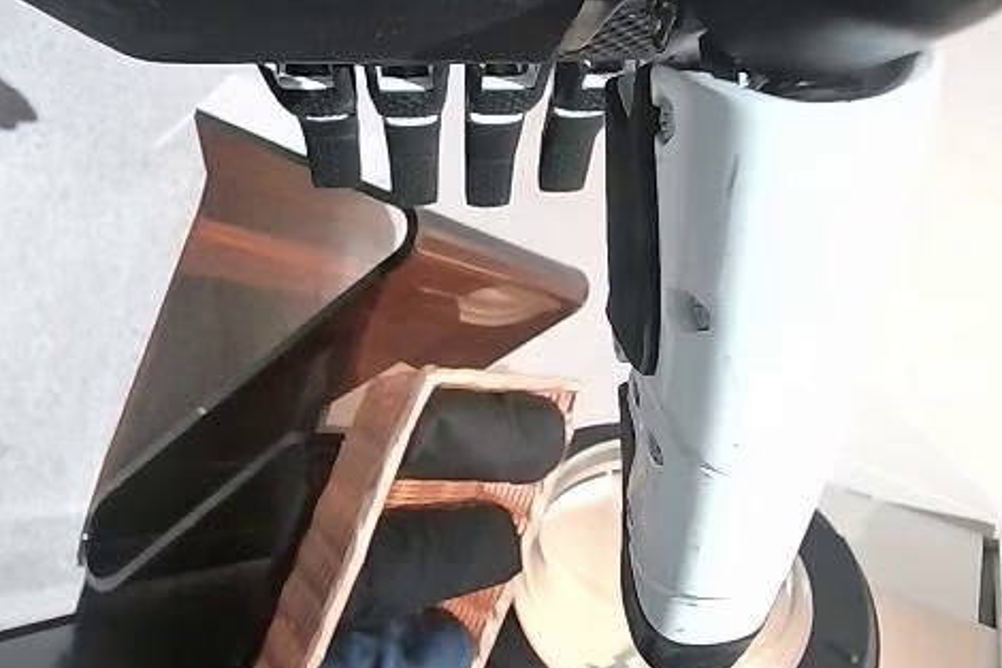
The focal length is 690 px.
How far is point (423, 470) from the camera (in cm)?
43.6
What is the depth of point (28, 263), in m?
0.537
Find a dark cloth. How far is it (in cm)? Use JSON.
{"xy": [429, 555], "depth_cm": 47.2}
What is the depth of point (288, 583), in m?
0.436
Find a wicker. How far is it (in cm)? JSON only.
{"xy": [363, 489], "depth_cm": 41.2}
